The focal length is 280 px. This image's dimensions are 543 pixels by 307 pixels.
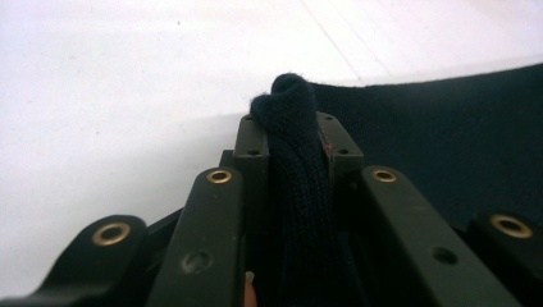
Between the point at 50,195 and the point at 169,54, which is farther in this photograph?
the point at 169,54

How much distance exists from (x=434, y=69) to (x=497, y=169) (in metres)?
0.106

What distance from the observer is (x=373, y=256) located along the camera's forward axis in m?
0.064

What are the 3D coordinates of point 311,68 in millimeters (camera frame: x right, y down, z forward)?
(27, -58, 190)

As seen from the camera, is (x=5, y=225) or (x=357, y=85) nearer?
(x=5, y=225)

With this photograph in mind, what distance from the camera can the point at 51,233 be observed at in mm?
100

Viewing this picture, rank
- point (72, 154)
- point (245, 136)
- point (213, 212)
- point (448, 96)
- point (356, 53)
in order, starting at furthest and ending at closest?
point (356, 53)
point (448, 96)
point (72, 154)
point (245, 136)
point (213, 212)

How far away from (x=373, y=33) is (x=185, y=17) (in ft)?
0.505

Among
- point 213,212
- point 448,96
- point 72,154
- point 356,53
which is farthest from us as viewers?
point 356,53

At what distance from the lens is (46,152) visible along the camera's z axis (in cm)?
11.6

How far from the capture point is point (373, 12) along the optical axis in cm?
26.0

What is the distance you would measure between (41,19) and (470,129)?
258 mm

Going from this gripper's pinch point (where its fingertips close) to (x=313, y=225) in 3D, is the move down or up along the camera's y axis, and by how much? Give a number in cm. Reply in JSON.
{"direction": "down", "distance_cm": 2.4}

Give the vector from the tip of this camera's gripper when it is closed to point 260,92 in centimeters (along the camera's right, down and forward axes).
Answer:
(-1.1, -3.2, 5.7)

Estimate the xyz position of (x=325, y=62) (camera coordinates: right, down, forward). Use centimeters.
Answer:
(3.9, -6.5, 19.8)

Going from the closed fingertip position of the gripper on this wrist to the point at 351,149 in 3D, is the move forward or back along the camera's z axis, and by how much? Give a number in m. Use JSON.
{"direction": "back", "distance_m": 0.025}

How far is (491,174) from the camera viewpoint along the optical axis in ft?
0.503

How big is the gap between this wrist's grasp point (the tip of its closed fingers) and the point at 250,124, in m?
0.016

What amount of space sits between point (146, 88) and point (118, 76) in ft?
0.055

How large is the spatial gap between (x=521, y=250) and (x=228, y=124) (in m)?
0.121

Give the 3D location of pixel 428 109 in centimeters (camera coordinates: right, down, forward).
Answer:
(9.4, -2.7, 16.7)

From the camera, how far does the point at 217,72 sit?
0.166 m

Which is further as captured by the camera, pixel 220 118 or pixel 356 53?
pixel 356 53

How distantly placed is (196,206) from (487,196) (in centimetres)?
15.5

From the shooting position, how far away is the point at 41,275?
9.3cm

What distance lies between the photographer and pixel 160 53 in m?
0.165

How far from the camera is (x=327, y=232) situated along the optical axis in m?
0.076
